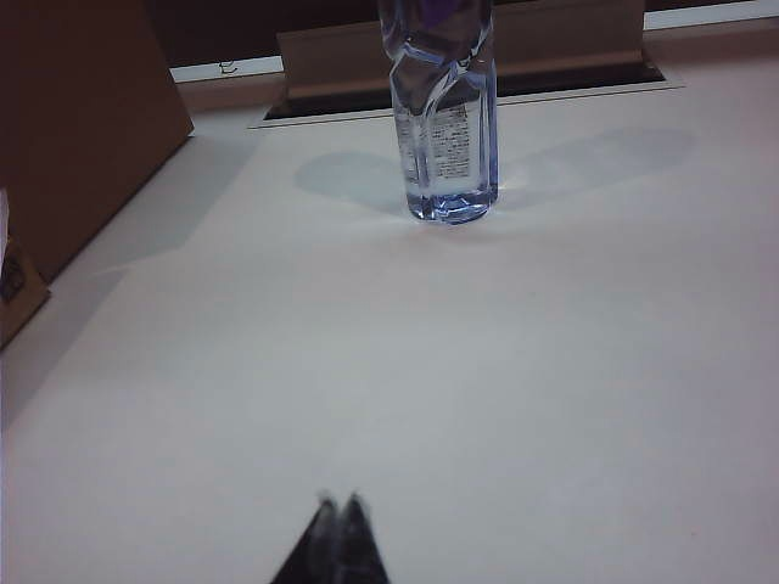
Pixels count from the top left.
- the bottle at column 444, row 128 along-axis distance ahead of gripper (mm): 261
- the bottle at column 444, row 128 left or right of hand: right
